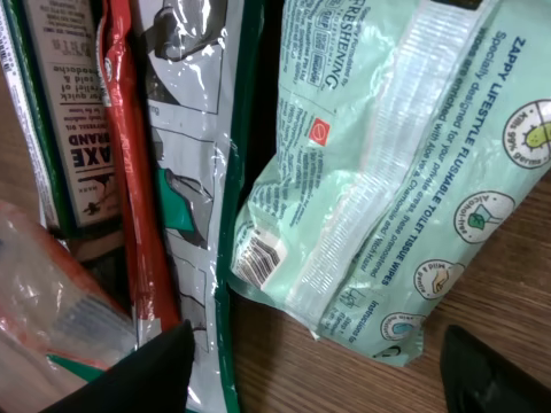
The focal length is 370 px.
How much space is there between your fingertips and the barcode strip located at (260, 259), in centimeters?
3.4 cm from the fingertips.
